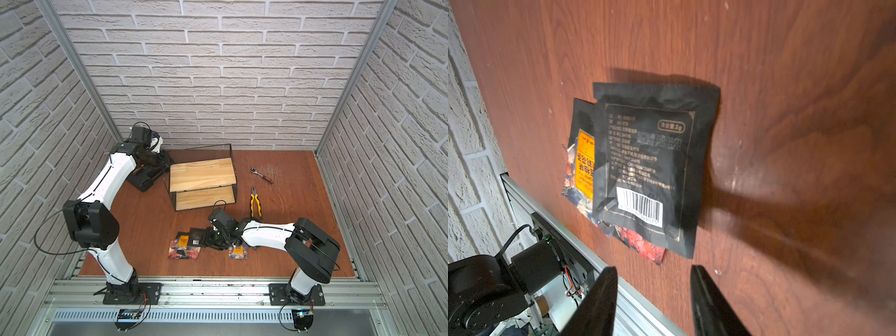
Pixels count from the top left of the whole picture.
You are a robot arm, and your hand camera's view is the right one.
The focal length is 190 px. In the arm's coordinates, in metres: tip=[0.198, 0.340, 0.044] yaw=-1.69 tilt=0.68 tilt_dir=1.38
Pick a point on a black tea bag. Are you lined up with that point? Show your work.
Black tea bag: pixel (650, 166)
Spot straight below the gripper: (685, 248)
Offset right in the image ≈ -0.026 m
Offset up in the image ≈ 0.041 m
Image right, in the arm's axes = (cos(yaw), sin(yaw)) = (cos(-1.69), sin(-1.69)) = (-0.119, -0.993)
Image up, in the arm's axes = (-sin(yaw), cos(yaw)) = (0.993, -0.119)
Move = offset right * image right + offset up * image up = -0.026 * (-0.119, -0.993) + 0.041 * (0.993, -0.119) = (0.044, 0.021) m
New position = tip + move = (0.198, 0.340) + (0.044, 0.021) = (0.242, 0.361) m
Distance to move = sqrt(0.044^2 + 0.021^2) = 0.049 m
Lined up (within 0.02 m)? 0.049 >= 0.02, so no
